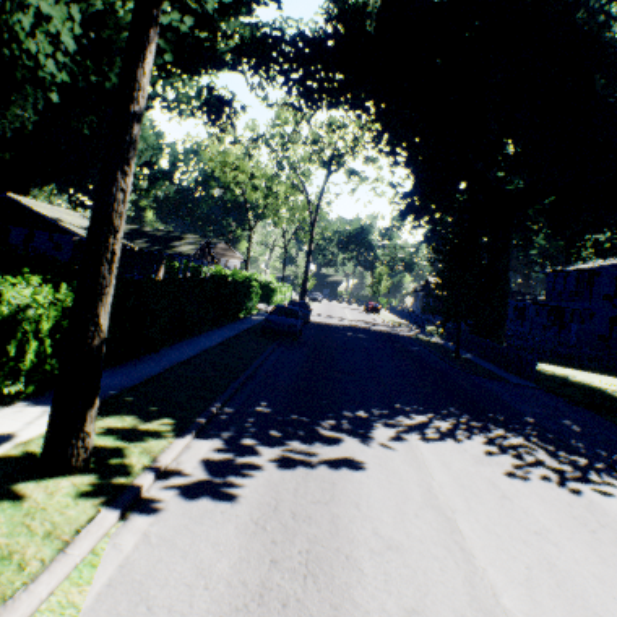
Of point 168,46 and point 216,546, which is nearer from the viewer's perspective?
point 216,546

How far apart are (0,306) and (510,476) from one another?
32.5ft

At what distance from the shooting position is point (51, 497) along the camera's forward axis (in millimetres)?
6317

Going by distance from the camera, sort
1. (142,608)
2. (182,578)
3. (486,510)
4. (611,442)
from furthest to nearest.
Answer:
(611,442)
(486,510)
(182,578)
(142,608)

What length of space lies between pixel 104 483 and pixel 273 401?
668 cm

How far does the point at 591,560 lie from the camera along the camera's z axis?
7.56 meters

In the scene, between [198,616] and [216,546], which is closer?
[198,616]

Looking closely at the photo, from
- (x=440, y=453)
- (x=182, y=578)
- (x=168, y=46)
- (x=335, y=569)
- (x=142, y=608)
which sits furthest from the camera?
(x=168, y=46)

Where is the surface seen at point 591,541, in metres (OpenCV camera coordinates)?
(4.19, 3.41, 8.23)

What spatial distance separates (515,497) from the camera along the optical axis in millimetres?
9521

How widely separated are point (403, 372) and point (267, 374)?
296 inches

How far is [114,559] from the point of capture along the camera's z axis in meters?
5.56

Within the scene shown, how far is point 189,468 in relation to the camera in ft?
27.0

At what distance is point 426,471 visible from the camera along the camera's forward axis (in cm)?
1004

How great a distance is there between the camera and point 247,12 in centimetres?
2733

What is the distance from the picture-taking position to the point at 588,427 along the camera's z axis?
16.7 meters

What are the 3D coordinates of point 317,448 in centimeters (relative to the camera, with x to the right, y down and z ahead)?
(15, 264, 1026)

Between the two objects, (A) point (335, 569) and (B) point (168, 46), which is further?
(B) point (168, 46)

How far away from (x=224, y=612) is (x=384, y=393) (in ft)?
40.2

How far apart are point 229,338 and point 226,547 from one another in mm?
17096

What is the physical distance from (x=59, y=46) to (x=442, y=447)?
1628 cm

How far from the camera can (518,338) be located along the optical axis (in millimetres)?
41908

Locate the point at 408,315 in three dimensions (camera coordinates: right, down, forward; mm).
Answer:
(12808, 650, 68091)
